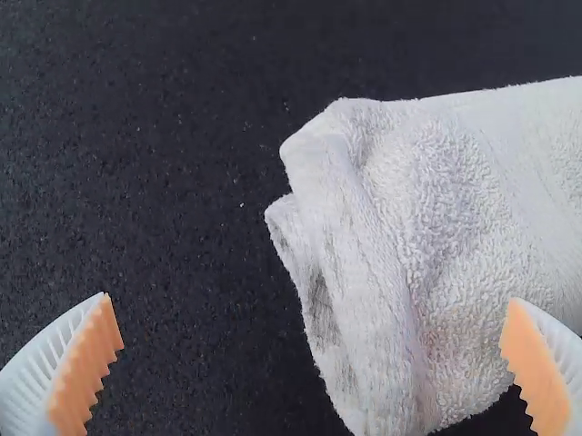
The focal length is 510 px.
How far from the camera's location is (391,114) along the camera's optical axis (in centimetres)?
14.9

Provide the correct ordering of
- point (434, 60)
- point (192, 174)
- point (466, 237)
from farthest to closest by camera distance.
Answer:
point (434, 60), point (192, 174), point (466, 237)

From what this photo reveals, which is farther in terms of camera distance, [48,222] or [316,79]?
[316,79]

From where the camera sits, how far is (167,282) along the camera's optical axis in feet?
0.497

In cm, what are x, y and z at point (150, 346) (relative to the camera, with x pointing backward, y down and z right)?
(-14.5, 3.7, -5.1)

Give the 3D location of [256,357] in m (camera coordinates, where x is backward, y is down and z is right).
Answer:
(-0.148, 0.040, -0.017)

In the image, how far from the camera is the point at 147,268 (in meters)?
0.152

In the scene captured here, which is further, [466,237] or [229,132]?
[229,132]

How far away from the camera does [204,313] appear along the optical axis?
0.493ft

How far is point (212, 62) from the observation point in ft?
0.569

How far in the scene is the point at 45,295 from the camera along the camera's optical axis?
0.478 feet

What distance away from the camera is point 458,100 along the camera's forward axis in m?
0.171

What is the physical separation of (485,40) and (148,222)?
0.153m

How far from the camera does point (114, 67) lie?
0.556 feet

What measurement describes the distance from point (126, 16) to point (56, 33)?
0.034 meters

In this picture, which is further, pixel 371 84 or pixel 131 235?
pixel 371 84

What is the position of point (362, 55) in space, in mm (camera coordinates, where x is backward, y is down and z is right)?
(-180, -65, 18)

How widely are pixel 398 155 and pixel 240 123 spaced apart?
2.28 inches

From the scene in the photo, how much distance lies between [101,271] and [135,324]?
0.021 meters

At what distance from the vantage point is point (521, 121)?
172mm

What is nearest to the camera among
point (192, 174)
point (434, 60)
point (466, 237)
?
point (466, 237)
